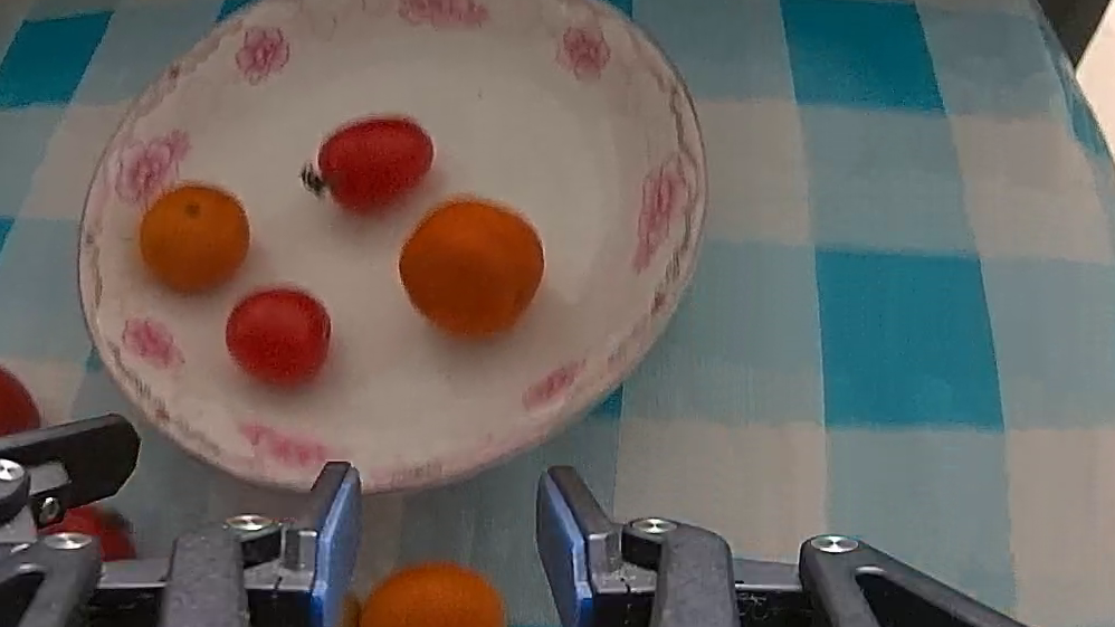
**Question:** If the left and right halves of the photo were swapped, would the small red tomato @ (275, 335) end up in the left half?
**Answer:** no

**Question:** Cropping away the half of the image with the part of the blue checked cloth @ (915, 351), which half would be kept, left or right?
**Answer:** left

